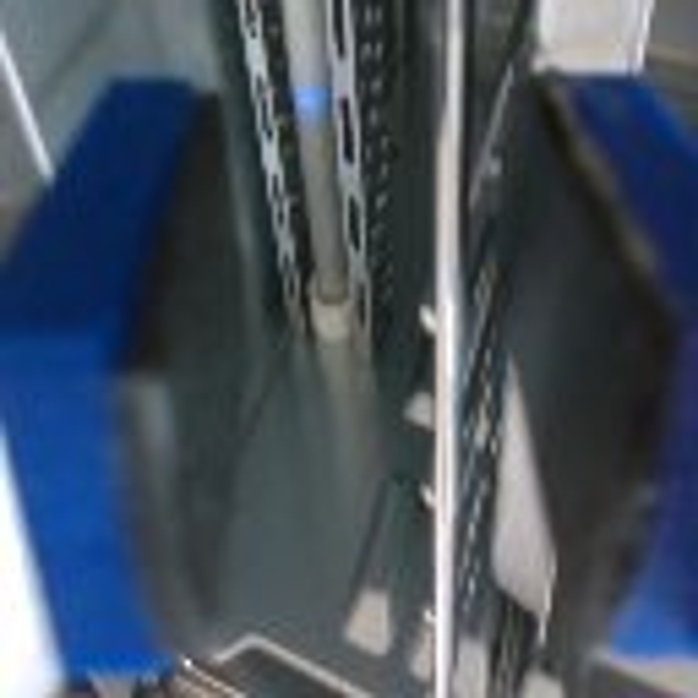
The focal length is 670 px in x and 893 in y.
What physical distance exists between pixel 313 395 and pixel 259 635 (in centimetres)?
6.3

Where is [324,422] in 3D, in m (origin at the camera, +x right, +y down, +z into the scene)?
(-0.008, 0.019, 0.220)

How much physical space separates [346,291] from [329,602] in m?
0.078

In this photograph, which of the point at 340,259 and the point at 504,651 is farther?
the point at 340,259

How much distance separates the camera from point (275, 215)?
0.701 feet

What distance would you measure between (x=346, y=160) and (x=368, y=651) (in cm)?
10.2

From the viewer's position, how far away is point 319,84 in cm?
18.5

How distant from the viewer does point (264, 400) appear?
0.741ft

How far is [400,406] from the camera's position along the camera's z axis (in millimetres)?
222

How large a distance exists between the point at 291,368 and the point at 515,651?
99 mm

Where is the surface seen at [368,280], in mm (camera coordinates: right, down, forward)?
(6, -16, 211)

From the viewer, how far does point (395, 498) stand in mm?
205

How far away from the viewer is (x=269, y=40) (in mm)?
178

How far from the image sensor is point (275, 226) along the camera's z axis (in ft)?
0.710

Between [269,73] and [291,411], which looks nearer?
[269,73]

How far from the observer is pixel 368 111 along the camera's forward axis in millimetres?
186

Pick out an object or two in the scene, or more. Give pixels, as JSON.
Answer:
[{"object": "handle", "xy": [449, 329]}]

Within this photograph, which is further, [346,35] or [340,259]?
[340,259]
